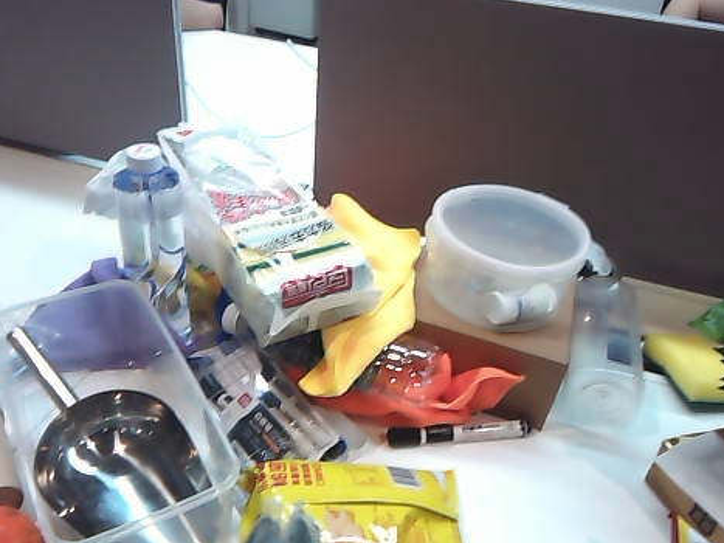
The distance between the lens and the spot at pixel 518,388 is 69.7 cm.
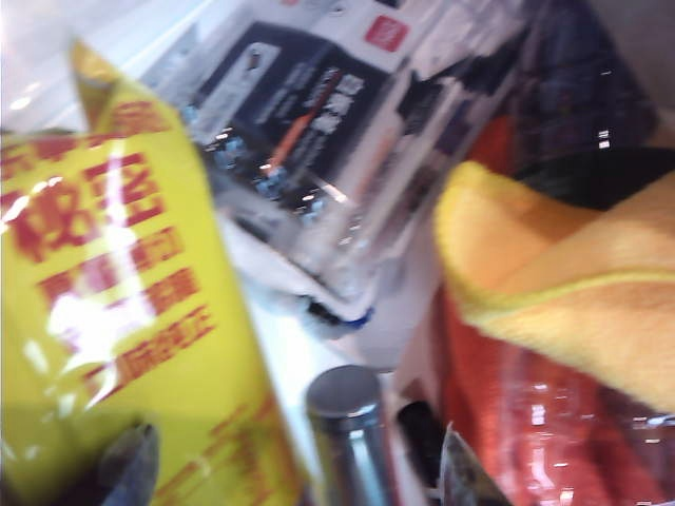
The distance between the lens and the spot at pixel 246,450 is 12.4 cm.
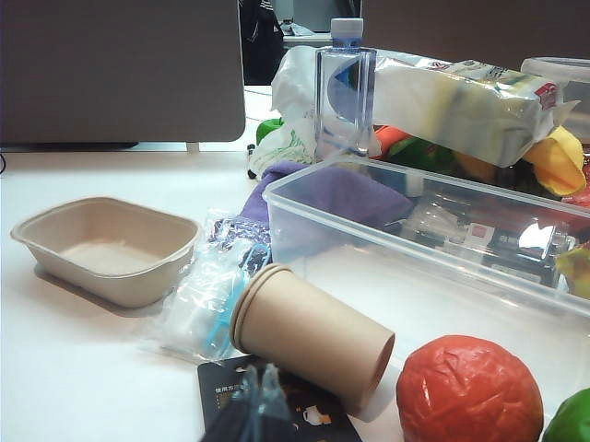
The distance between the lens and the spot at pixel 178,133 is 76.6 cm.
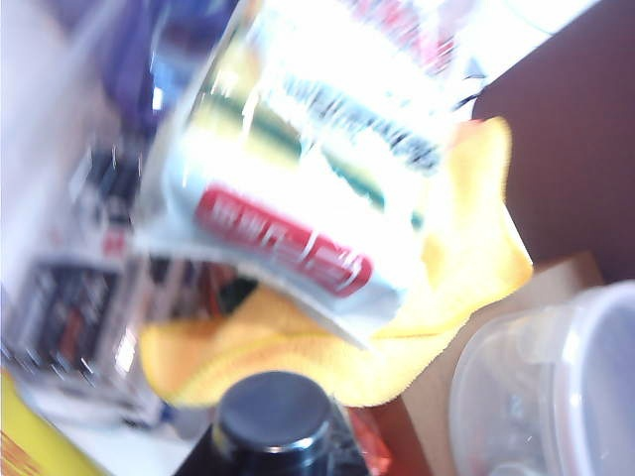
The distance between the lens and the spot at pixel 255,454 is 7.4 cm.
